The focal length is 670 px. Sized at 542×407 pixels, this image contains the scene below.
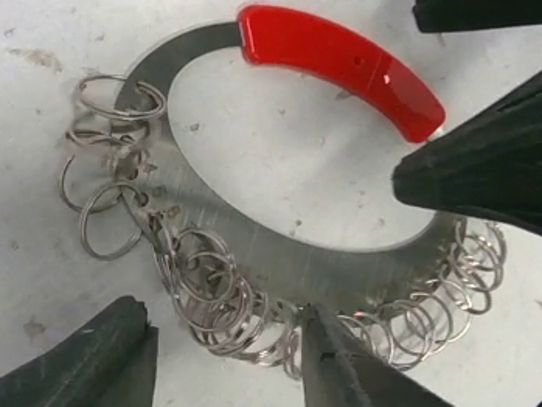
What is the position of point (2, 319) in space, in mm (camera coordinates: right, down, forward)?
(-71, 30, 173)

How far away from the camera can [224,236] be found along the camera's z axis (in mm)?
202

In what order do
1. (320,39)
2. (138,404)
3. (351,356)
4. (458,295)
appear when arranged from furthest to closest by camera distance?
(458,295) > (320,39) > (138,404) > (351,356)

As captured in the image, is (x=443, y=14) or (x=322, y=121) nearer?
(x=443, y=14)

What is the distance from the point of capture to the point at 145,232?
0.624ft

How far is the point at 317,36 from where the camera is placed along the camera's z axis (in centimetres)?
21.1

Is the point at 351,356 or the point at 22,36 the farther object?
the point at 22,36

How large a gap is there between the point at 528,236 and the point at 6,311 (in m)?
0.196

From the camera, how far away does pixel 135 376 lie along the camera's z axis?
0.389ft

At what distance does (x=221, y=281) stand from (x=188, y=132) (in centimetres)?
4.6

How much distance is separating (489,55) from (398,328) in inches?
4.13

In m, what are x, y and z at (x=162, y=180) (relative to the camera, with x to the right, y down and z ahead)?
(-0.031, -0.006, 0.191)

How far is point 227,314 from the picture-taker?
8.06 inches

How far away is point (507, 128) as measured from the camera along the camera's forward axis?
14.0 cm

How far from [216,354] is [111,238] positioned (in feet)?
0.163

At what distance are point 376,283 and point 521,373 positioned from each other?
0.283 ft

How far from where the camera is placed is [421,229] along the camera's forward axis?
9.46 inches

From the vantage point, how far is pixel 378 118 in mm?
228

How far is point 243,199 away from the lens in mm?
205

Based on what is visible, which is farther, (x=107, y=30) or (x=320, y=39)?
(x=320, y=39)

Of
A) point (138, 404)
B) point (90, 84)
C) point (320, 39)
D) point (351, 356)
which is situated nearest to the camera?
point (351, 356)

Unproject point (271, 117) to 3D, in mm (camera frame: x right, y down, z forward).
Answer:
(0, -26, 208)

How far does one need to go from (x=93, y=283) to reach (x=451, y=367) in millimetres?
141
